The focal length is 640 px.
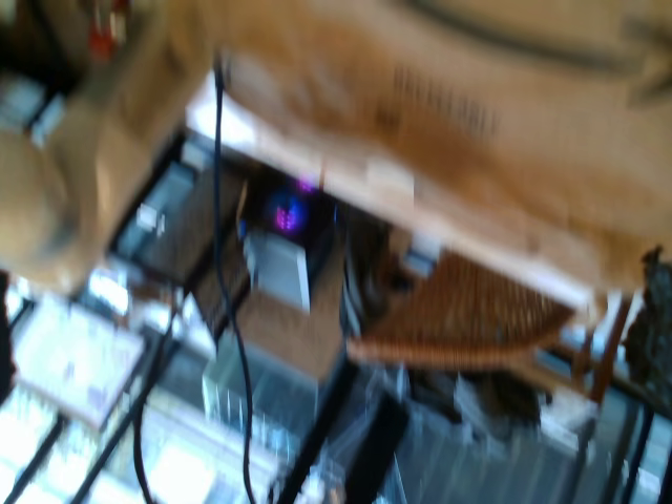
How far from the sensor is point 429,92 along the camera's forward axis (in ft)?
1.628

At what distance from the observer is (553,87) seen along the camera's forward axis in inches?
17.13

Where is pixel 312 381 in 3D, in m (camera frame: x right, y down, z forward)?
(-0.087, 0.516, 2.631)

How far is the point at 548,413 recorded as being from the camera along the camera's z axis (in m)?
2.217

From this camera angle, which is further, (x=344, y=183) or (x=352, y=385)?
(x=352, y=385)

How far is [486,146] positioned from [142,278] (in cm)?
164.4

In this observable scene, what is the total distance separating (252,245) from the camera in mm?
2012

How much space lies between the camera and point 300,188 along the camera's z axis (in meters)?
1.921

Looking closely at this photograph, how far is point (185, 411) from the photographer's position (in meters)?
2.979

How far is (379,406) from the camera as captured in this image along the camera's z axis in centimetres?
260.4

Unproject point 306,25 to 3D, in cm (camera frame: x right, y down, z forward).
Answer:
(-2.1, -18.1, 50.4)

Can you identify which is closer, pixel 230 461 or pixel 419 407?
pixel 419 407

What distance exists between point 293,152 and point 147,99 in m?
0.213

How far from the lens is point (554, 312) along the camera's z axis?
1419 mm

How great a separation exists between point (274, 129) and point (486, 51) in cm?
26.7

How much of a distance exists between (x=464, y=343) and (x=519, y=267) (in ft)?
2.141

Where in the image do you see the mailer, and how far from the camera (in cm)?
(441, 126), 52.1 cm
